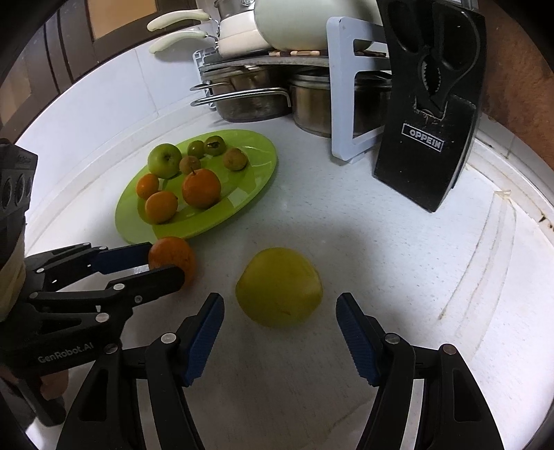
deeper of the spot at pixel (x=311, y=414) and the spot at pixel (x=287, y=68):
the spot at pixel (x=287, y=68)
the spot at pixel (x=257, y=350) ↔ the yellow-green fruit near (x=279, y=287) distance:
0.05 metres
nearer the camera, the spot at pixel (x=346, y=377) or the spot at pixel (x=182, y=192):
the spot at pixel (x=346, y=377)
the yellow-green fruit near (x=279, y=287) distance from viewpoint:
0.11 metres
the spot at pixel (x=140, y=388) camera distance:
0.11 metres
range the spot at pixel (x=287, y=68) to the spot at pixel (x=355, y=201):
0.27 metres
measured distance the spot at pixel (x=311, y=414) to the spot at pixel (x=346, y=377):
0.03 metres
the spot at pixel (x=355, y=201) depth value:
0.20 metres
